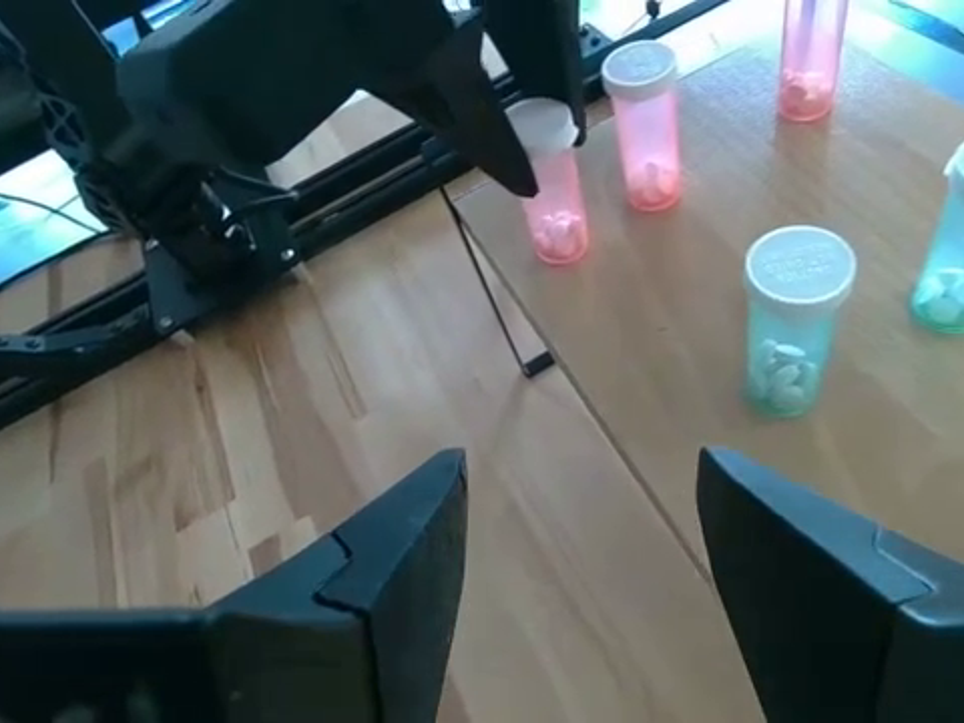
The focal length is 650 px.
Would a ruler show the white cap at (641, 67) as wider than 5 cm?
No
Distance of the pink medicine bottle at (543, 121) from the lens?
Approx. 23.0 cm
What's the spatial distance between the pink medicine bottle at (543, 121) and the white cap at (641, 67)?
Approx. 3.9 cm
